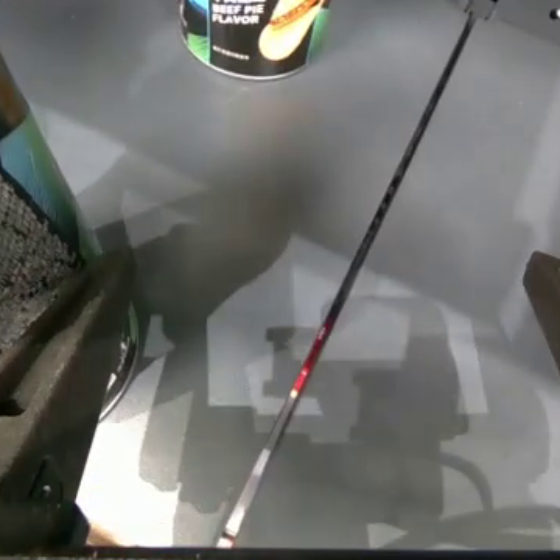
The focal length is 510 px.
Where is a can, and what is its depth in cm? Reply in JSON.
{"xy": [254, 38], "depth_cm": 21.8}
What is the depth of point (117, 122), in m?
0.226
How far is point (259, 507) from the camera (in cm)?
16.0
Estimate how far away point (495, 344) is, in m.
0.194
